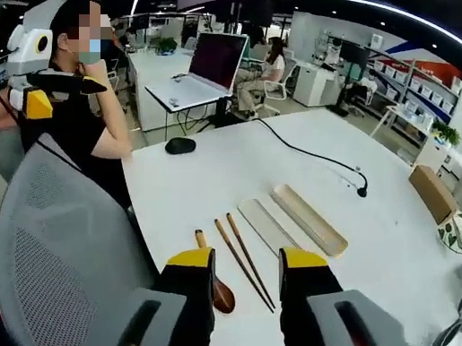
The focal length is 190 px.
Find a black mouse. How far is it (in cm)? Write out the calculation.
Location: (179, 145)
Edge pixels: (165, 146), (196, 146)
Size in pixels = 196 - 165 = 31 px
True size ≈ 9.9 cm
Distance from the camera = focal length × true size / size in pixels = 190 × 9.9 / 31 = 60.7 cm
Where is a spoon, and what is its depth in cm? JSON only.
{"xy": [220, 294], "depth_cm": 27.3}
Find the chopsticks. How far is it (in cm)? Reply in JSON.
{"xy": [241, 245], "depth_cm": 36.5}
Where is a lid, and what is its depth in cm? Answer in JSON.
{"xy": [262, 224], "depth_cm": 41.3}
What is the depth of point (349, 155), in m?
0.719
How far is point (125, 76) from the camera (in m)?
3.238
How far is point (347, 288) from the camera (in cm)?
29.5
